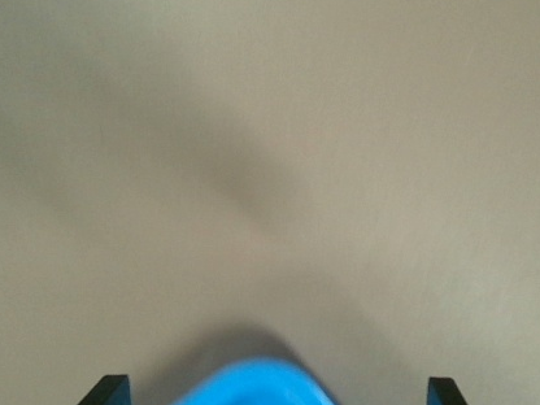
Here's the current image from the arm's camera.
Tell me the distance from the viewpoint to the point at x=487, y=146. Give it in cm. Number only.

26.0

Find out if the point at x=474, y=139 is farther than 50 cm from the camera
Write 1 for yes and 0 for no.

0

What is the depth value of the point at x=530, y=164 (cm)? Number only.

26.1

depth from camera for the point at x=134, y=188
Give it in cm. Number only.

26.5

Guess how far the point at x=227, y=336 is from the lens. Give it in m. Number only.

0.278

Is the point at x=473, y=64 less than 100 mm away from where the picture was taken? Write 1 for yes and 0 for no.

0

